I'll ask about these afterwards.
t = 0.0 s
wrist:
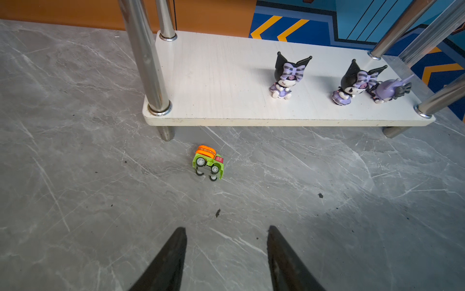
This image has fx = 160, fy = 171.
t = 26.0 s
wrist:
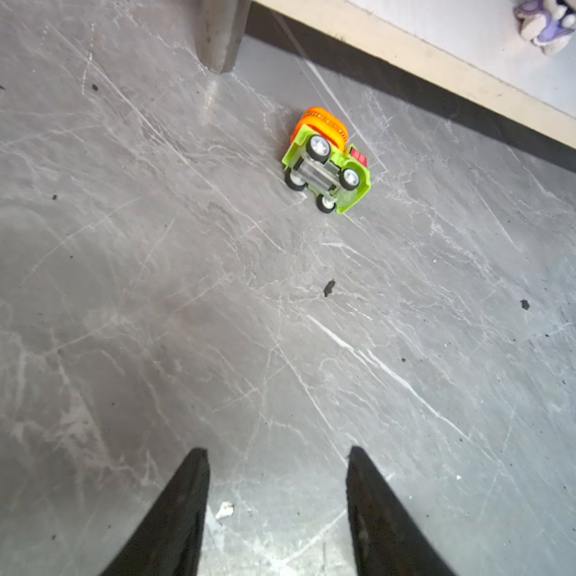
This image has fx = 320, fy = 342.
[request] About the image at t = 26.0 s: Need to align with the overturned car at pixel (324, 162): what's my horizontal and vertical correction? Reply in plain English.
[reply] In the plane normal to the approach direction, the tool must move to align with the overturned car at pixel (324, 162) by 2.6 cm right and 6.4 cm up.
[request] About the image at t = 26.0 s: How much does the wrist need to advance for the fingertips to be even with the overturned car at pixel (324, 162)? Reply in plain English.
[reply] The forward distance from the fingertips along the approach axis to the overturned car at pixel (324, 162) is 11.5 cm.
